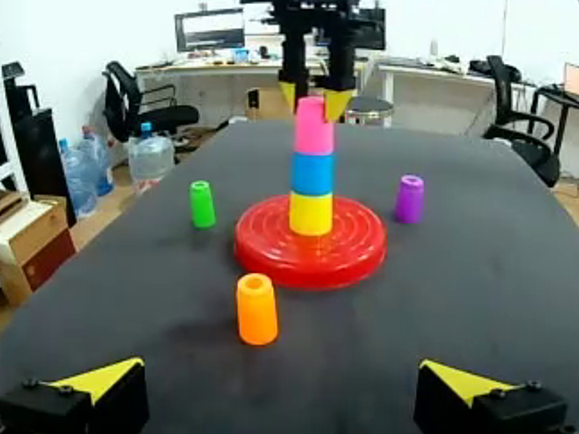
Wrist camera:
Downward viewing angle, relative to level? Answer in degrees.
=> 27
